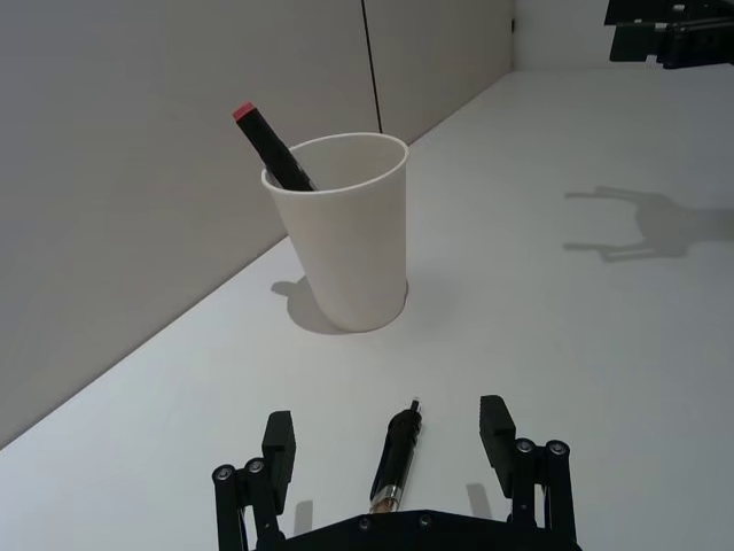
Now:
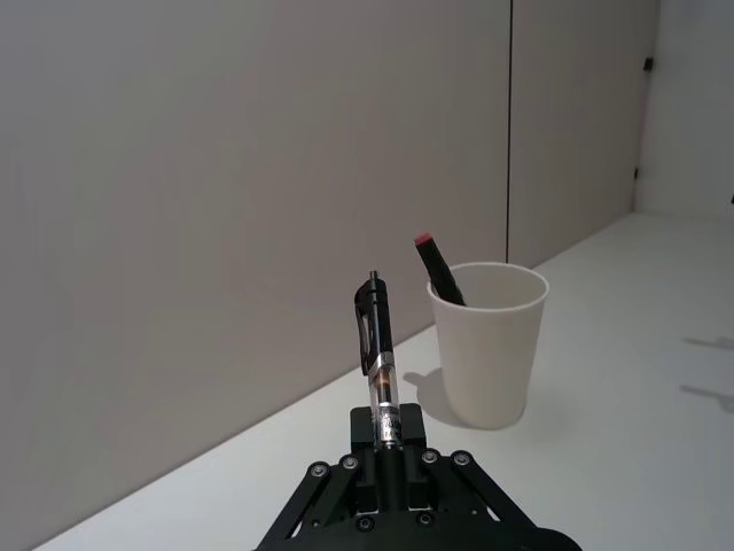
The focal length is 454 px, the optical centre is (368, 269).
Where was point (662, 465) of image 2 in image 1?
[549, 331]
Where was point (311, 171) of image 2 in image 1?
[70, 34]
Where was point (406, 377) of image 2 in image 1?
[275, 287]
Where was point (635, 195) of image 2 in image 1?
[514, 51]
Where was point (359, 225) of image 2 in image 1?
[174, 110]
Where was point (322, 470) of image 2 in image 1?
on the gripper
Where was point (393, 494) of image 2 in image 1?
moved
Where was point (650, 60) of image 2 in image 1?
out of view
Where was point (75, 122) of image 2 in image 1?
out of view
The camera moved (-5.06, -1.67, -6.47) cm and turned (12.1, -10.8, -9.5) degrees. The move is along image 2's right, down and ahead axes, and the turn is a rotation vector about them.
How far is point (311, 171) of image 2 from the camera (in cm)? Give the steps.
Match in image 1: (70, 34)
Lens distortion: small
With the camera's turn undone = (70, 34) rotated by (-12.1, 10.8, 9.5) degrees = (226, 128)
Shift in x = 226 − 311 = -85 px
Pixels from centre = 226 − 368 = -142 px
Depth = (focal length × move right − pixels from centre × move ahead) / shift = (454 × (-5.06) − (-142) × (-6.47)) / (-85) = (-2297.24 − 918.74) / (-85) = -3215.98 / (-85) = 37.8 cm
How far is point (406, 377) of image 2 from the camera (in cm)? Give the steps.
Match in image 1: (275, 287)
Lens distortion: small
With the camera's turn undone = (275, 287) rotated by (-12.1, 10.8, 9.5) degrees = (351, 375)
Shift in x = 351 − 406 = -55 px
Pixels from centre = 351 − 368 = -17 px
Depth = (focal length × move right − pixels from centre × move ahead) / shift = (454 × (-5.06) − (-17) × (-6.47)) / (-55) = (-2297.24 − 109.99) / (-55) = -2407.23 / (-55) = 43.8 cm
